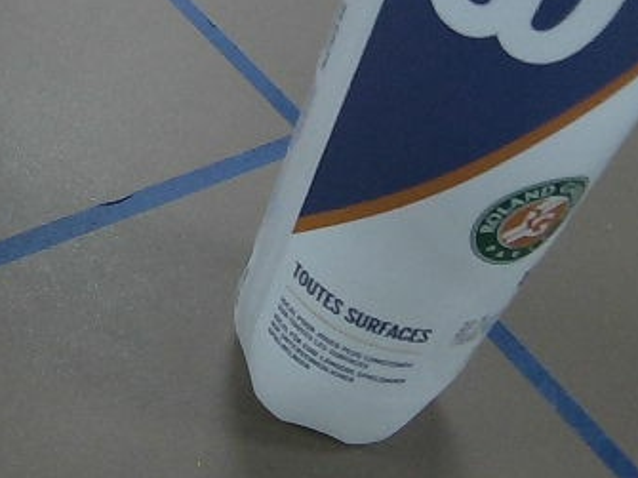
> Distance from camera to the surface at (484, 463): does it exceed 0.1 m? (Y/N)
Y
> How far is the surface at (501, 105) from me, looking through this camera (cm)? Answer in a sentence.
The surface at (501, 105) has a depth from the camera of 18 cm.
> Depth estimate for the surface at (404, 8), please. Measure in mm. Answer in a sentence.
The surface at (404, 8) is at a depth of 178 mm.
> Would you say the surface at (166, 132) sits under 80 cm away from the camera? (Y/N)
Y
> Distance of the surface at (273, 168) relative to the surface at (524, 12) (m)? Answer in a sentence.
From the surface at (524, 12) to the surface at (273, 168) it is 0.21 m.
